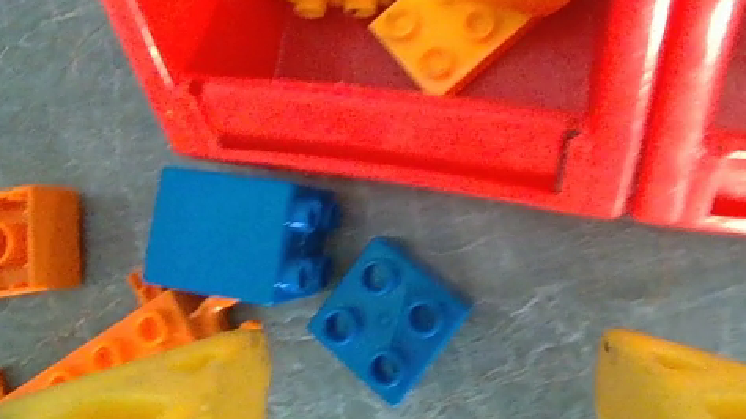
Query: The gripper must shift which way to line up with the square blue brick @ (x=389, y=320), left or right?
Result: left
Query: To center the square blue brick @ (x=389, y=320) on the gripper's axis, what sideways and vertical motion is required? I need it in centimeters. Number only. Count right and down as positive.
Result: -1.1, 4.2
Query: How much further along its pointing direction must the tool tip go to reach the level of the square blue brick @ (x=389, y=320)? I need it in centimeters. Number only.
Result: 5.4
